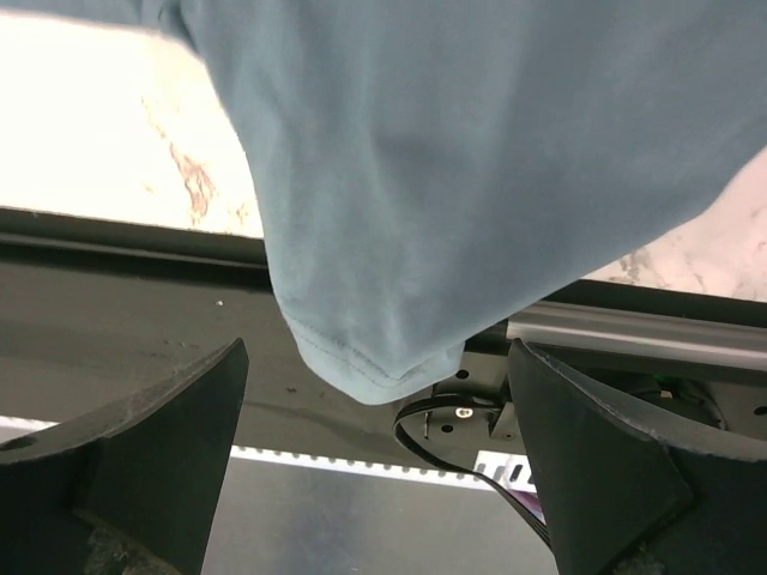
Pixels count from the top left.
To center on the cloth located at (457, 156), the arm must translate right.
The remaining forward travel before the fingers are even with the cloth located at (457, 156) is 6.5 centimeters.
